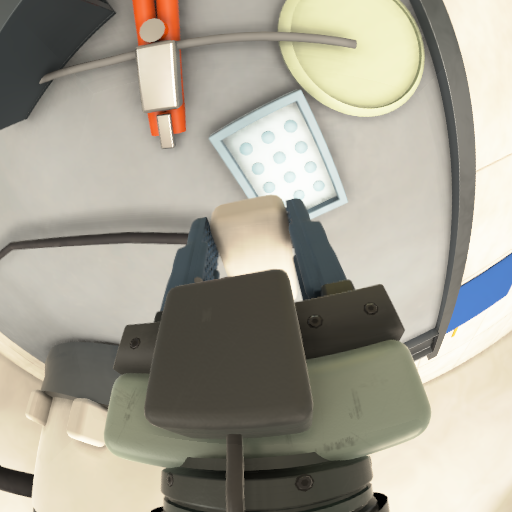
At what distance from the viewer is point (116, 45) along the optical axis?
0.186 meters

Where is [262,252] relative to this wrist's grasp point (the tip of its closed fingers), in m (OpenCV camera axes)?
(0.008, 0.018, -0.001)

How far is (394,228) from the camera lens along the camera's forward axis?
40.1 cm

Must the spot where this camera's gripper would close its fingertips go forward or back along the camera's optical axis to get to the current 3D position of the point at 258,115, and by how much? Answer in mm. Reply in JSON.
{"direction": "forward", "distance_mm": 99}

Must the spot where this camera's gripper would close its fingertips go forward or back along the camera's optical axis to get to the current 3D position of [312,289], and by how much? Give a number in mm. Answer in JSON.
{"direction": "back", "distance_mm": 67}

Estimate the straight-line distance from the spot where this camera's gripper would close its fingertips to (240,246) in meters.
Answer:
0.016

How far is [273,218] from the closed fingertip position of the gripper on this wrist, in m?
0.022

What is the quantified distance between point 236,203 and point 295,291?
83 millimetres

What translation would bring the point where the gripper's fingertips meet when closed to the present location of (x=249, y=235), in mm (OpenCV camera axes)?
(0, 7, -11)

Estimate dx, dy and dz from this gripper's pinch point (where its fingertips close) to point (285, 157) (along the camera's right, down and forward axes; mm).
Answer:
(44, -113, 148)

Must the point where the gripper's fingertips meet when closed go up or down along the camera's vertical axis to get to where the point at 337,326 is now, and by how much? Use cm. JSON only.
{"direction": "down", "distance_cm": 4.0}

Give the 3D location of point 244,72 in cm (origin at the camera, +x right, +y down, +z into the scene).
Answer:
(-1.4, -22.5, 23.5)

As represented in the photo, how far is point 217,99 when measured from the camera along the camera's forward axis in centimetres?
25.7

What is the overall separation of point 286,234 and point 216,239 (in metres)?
0.044

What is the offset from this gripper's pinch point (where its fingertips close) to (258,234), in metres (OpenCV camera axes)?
(0.005, 0.007, -0.011)

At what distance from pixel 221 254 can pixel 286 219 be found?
0.159 ft

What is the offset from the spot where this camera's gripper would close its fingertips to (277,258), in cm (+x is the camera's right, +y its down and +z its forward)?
(1.8, 2.2, 0.3)

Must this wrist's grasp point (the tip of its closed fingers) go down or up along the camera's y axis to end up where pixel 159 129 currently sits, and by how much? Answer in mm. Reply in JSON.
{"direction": "up", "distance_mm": 142}

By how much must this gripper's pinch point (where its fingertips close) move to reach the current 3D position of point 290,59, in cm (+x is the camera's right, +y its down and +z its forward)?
(4.4, -20.8, 5.5)

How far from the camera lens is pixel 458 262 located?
1.450 feet
